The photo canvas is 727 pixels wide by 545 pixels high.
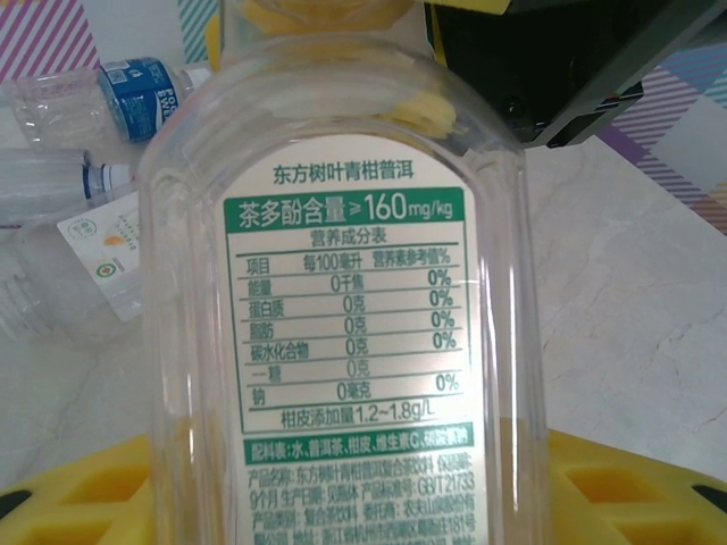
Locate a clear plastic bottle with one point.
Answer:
(352, 284)

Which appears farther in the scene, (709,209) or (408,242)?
(709,209)

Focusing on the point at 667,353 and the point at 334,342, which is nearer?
the point at 334,342

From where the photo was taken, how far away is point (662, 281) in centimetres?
43.9

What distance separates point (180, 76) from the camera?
391 millimetres

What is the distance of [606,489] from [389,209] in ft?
0.184

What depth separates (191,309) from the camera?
0.064 metres

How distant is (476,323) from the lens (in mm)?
64

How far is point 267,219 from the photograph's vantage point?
6.2 cm

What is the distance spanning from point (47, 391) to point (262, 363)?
11.45 inches

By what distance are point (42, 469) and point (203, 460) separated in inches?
10.43

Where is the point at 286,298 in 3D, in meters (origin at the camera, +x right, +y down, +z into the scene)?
(-0.010, 0.003, 0.062)

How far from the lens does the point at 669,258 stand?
45.9cm

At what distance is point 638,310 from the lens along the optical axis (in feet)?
1.349

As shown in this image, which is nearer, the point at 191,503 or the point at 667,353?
the point at 191,503

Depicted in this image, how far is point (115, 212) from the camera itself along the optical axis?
11.88 inches

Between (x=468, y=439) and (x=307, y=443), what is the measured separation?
2.3 centimetres

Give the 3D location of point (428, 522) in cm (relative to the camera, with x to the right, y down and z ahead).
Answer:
(1.0, 3.5, 6.3)
